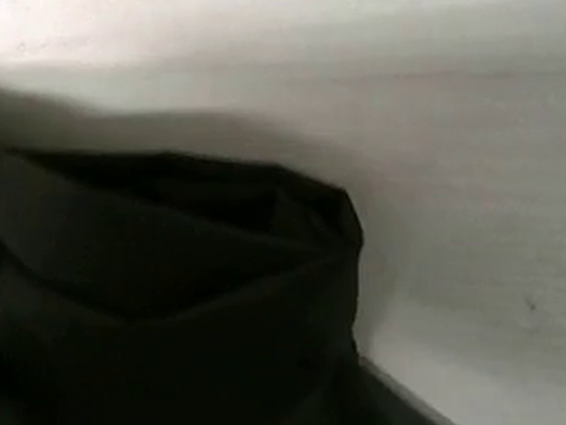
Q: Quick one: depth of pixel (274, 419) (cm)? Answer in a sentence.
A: The z-distance from the camera to pixel (274, 419) is 16.1 centimeters.
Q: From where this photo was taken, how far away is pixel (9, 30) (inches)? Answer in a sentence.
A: In this image, the depth of pixel (9, 30) is roughly 6.2 inches.
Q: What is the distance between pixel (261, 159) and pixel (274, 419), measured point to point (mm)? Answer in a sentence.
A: The actual distance between pixel (261, 159) and pixel (274, 419) is close to 50 millimeters.
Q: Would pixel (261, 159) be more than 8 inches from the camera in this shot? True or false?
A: False
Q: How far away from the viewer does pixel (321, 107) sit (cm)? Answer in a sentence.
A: The depth of pixel (321, 107) is 14.4 centimeters.
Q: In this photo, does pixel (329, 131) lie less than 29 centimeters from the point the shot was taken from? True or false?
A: True
